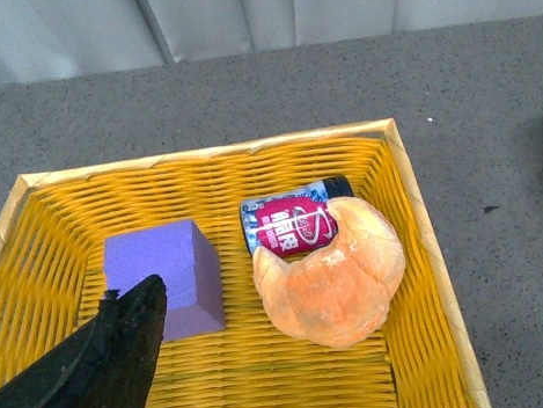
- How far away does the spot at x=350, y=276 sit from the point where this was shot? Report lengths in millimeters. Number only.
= 262
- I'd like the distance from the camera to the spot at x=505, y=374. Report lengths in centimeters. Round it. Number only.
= 28
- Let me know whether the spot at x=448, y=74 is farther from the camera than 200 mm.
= Yes
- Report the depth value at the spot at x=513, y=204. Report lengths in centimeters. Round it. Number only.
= 34
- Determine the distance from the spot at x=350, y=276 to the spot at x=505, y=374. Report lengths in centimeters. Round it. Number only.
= 13
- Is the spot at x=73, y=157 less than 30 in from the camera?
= Yes
